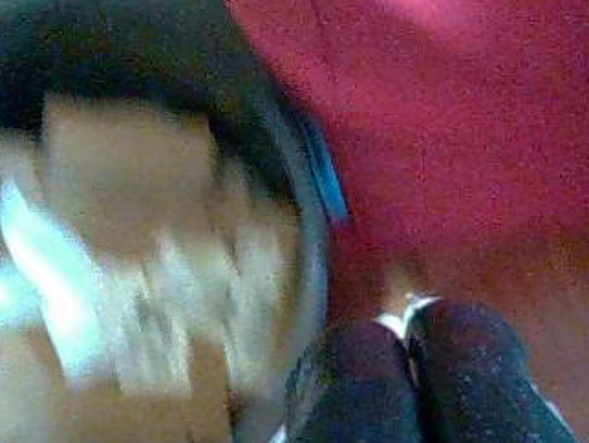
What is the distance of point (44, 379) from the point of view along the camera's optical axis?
50.9 centimetres

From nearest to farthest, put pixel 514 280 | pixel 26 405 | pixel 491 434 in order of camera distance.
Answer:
pixel 491 434
pixel 26 405
pixel 514 280

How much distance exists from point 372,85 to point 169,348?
247 millimetres

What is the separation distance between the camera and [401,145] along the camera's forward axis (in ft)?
1.402

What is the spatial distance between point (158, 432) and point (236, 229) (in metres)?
0.144

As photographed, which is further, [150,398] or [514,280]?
[514,280]

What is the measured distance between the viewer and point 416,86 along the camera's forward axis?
367mm

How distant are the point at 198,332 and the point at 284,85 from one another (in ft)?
0.658

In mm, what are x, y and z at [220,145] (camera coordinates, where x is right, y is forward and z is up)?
(-48, 506, 48)

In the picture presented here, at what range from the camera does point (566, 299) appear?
621mm

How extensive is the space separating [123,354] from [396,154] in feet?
0.757

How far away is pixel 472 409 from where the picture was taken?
0.213ft

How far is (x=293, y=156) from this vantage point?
447 mm

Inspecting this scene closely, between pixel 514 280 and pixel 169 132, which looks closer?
pixel 169 132

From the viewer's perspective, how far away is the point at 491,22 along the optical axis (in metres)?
0.322

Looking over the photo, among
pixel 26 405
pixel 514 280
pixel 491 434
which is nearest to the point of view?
pixel 491 434

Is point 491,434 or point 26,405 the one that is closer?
point 491,434

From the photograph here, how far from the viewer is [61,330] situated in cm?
51.5

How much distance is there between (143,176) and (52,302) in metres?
0.104

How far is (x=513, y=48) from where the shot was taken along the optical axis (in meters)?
0.338

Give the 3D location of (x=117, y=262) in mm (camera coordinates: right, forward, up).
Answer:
(-118, 519, -29)

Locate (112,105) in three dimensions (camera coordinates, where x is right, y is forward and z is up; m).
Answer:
(-0.114, 0.500, 0.072)

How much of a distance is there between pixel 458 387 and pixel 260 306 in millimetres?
442
